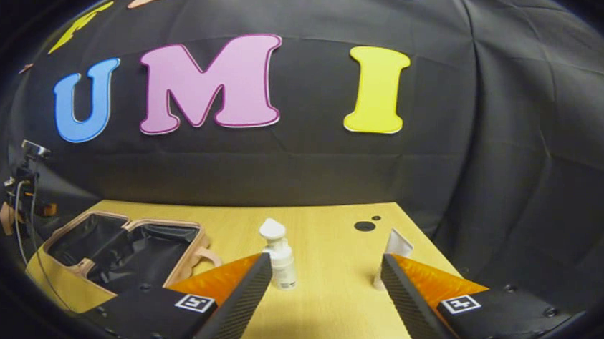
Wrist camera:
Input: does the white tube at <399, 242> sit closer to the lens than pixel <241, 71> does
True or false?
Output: true
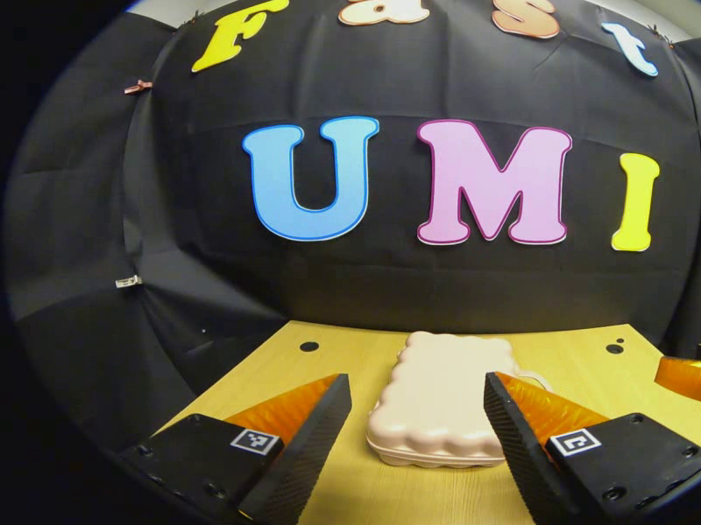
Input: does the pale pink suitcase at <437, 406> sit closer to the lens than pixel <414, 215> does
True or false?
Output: true
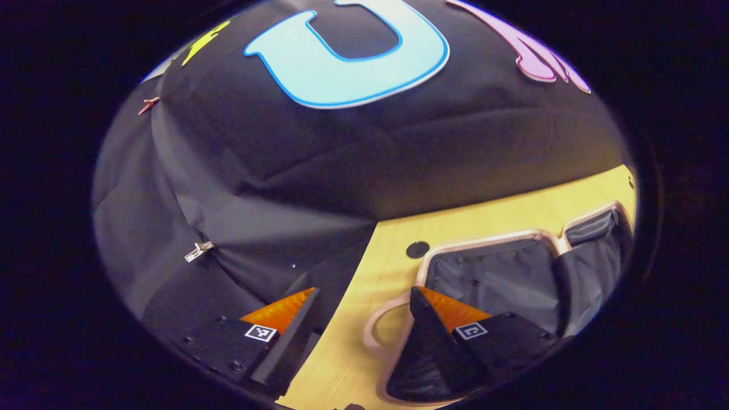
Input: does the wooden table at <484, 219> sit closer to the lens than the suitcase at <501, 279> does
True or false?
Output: false
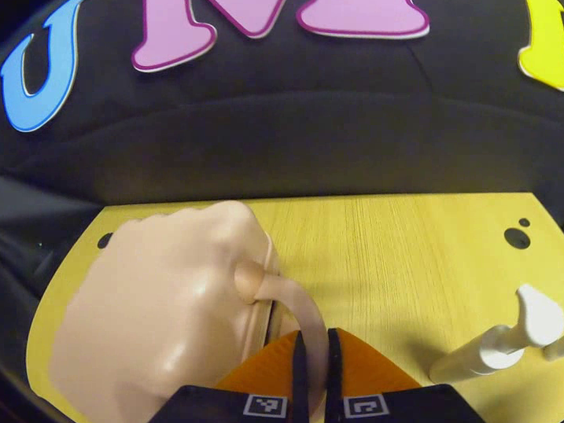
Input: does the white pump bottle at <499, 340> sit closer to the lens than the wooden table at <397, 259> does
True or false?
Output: true
